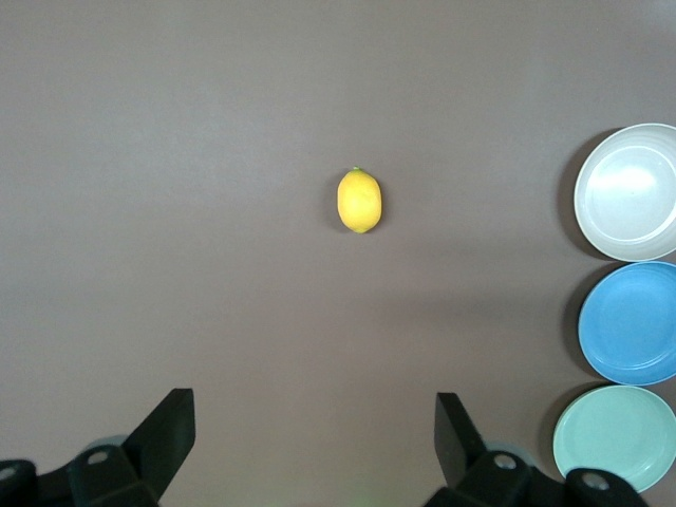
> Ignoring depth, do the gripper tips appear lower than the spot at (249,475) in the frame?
no
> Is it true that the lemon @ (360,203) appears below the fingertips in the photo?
no
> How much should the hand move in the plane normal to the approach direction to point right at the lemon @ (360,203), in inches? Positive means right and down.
[+1.4, -4.0]
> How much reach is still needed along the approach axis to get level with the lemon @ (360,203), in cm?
40.8
